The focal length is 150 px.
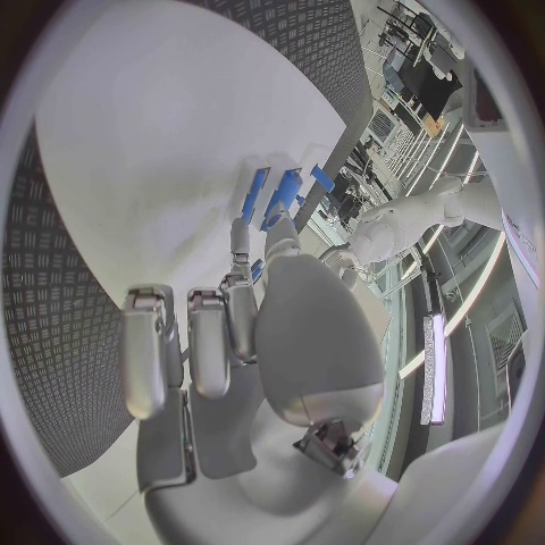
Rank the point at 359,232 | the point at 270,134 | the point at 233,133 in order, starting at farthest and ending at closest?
the point at 359,232
the point at 270,134
the point at 233,133

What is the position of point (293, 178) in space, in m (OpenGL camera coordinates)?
(0.025, 0.070, -0.132)

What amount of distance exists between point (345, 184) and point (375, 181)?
3.363ft

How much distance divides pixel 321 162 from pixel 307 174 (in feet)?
0.198

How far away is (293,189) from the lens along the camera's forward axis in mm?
138

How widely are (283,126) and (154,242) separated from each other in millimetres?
121

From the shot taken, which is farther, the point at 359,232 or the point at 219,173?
the point at 359,232

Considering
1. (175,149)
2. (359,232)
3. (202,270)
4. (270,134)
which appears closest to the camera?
(175,149)

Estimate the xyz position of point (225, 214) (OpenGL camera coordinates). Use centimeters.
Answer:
(-3.7, 4.1, -12.8)

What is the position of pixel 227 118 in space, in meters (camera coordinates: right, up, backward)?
(-0.022, 0.068, -0.067)

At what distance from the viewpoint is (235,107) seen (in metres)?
0.065

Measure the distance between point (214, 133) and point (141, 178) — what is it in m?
0.042

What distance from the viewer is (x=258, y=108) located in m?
0.076

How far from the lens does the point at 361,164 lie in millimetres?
612

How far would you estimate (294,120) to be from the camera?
0.111 m

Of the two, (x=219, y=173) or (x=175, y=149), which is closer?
(x=175, y=149)

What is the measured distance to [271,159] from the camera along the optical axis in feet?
0.401

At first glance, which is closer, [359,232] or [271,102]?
[271,102]

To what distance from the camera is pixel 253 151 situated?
10.2 centimetres

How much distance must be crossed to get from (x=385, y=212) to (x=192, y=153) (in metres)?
0.415

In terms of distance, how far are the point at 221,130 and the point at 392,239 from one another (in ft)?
1.303

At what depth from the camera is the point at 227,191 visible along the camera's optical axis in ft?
0.362

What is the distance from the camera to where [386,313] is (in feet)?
3.766
